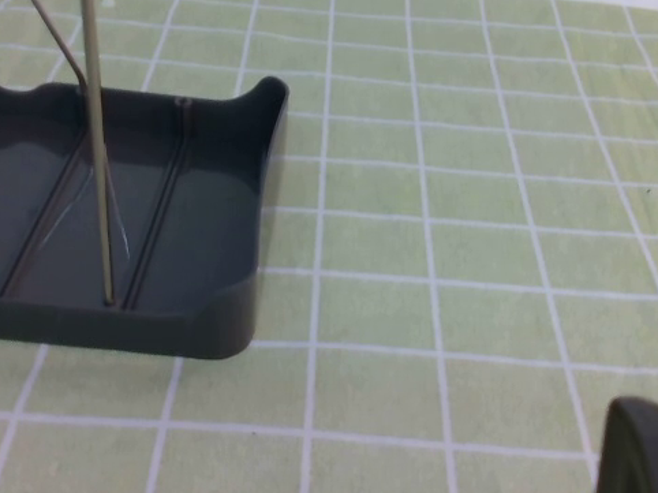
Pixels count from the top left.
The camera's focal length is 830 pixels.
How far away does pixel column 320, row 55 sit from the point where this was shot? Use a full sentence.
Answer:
Along the camera's viewing axis, pixel column 320, row 55 is 19.5in out.
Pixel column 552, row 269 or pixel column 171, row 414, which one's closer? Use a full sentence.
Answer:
Comparing pixel column 171, row 414 with pixel column 552, row 269, the nearer to the camera is pixel column 171, row 414.
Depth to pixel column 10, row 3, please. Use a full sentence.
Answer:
The z-distance from the camera to pixel column 10, row 3 is 19.6in.
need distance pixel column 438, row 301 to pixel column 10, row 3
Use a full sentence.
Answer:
Pixel column 10, row 3 lies at a distance from pixel column 438, row 301 of about 12.7in.
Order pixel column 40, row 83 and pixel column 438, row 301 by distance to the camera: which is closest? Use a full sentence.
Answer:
When pixel column 40, row 83 and pixel column 438, row 301 are compared by distance to the camera, the closer is pixel column 438, row 301.
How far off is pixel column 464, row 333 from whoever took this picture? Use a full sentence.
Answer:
In this image, the depth of pixel column 464, row 333 is roughly 13.8in.
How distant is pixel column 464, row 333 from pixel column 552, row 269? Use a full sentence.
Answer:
The 3D distance between pixel column 552, row 269 and pixel column 464, row 333 comes to 2.5in.
